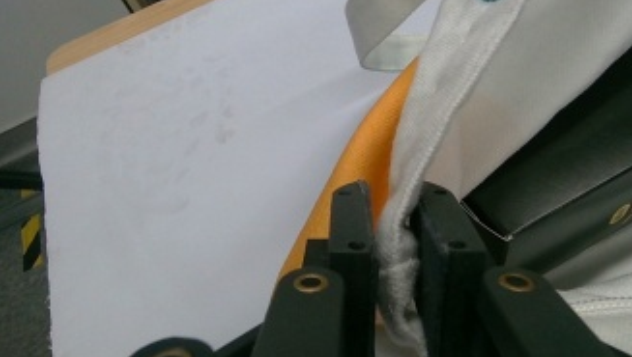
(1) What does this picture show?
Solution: A black gripper holds the edge of a whitish fabric item, with something orange beside it, above a white surface.
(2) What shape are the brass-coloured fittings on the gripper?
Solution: They are round, like rings.
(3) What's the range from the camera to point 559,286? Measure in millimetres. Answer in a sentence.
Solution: Point 559,286 has a depth from the camera of 162 mm.
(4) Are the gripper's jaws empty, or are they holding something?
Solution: Holding something
